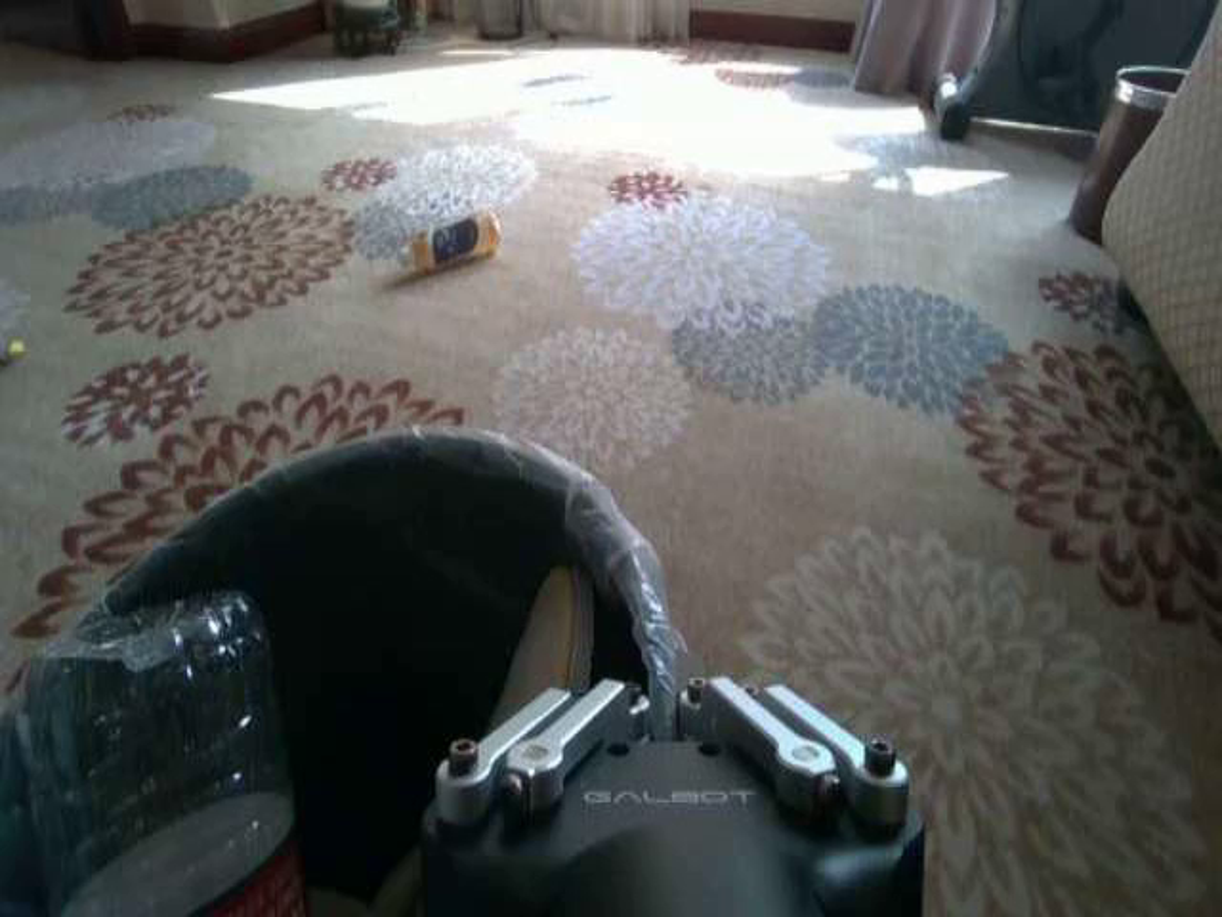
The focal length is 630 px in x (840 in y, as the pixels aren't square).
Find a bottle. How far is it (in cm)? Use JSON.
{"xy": [468, 239], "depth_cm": 134.5}
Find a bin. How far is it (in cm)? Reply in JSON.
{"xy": [1142, 94], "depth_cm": 133.4}
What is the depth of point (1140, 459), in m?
0.94
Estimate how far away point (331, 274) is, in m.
1.33
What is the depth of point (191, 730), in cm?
19.2
